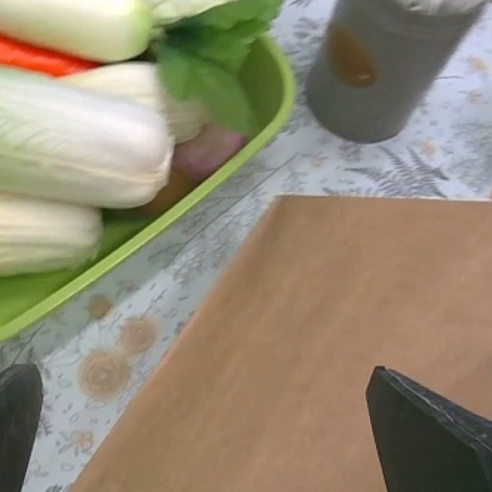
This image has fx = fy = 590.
To be in line with the grey straw holder at pixel 385,52, the fingertips should slide 13 cm to the right.
For the fingertips to be even with the grey straw holder at pixel 385,52, the arm must advance 34 cm.
